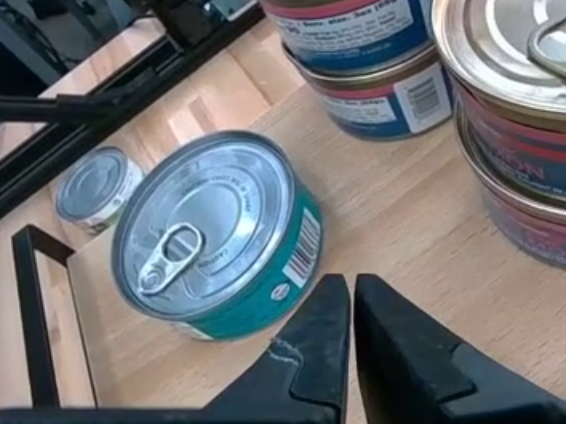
narrower than 6 centimetres, the teal tin seen at [218, 240]?
A. Yes
B. No
Answer:
B
what is distance of the teal tin seen at [218, 240] to the camera
A. 20.3 centimetres
B. 30.5 centimetres
Answer:
A
